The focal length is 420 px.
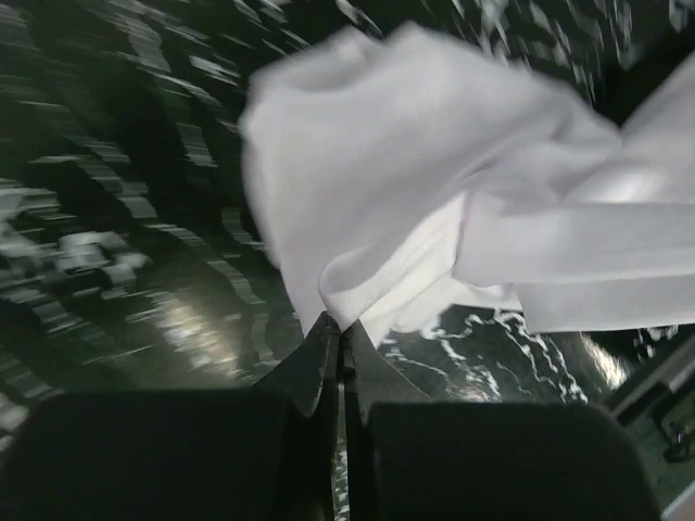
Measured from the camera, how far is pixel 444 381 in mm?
346

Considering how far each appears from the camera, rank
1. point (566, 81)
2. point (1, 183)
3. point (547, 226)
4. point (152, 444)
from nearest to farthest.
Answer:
point (152, 444) < point (547, 226) < point (1, 183) < point (566, 81)

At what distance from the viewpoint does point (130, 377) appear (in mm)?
288

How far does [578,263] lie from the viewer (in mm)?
197

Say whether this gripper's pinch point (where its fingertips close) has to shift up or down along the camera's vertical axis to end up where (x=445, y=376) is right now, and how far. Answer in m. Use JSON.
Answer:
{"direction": "down", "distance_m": 0.072}

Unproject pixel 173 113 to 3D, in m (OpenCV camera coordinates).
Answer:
(-0.110, -0.095, 0.263)

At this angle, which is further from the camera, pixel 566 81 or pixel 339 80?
pixel 566 81

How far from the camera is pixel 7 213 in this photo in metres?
0.253

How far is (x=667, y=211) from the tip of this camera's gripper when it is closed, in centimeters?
15.0

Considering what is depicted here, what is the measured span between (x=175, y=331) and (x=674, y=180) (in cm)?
34.8

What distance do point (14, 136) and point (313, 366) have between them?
25.8 centimetres

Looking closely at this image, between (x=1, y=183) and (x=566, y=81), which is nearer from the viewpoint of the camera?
(x=1, y=183)

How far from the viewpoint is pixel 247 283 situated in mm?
294

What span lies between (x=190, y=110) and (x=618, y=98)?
316 mm

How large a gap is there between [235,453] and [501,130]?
308mm

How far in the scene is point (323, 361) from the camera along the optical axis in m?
0.100

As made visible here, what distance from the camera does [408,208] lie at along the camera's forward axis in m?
0.283

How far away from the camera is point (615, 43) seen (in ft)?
1.062

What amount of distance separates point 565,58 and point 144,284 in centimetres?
34.5

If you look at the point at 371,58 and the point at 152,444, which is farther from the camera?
the point at 371,58

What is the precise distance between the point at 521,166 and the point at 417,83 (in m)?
0.090

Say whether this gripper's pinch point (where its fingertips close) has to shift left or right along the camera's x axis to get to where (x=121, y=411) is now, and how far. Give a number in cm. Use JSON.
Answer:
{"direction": "left", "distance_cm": 1.7}

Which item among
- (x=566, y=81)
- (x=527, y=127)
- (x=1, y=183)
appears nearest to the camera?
(x=1, y=183)

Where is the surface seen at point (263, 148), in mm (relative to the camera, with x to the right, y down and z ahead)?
(-57, -77, 279)

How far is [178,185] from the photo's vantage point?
0.892ft

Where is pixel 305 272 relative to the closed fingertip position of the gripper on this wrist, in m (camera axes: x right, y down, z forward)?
(-0.028, -0.014, 0.142)

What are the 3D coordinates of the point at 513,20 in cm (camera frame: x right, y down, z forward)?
(11.8, -17.6, 30.2)
